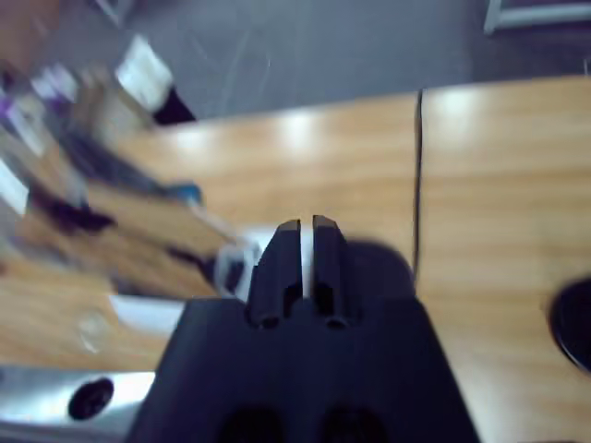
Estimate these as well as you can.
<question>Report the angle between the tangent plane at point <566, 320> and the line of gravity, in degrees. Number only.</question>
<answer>85</answer>
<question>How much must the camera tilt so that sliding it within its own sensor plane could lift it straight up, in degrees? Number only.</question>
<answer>61</answer>
